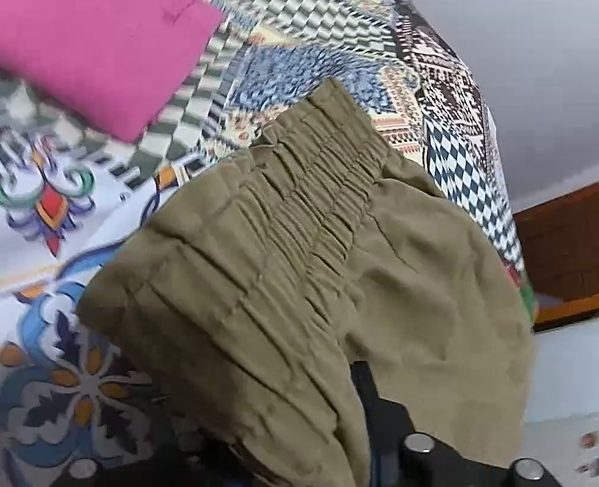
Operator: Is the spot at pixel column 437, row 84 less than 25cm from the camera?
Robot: Nope
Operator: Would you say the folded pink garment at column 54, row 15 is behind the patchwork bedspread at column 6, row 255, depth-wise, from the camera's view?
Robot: Yep
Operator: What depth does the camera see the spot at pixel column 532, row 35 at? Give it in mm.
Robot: 1161mm
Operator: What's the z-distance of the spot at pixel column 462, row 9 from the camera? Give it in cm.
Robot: 116.5cm
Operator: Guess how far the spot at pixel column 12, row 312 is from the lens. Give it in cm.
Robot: 9.8cm
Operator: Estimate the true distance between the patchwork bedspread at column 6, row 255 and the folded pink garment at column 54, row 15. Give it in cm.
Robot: 13.7cm
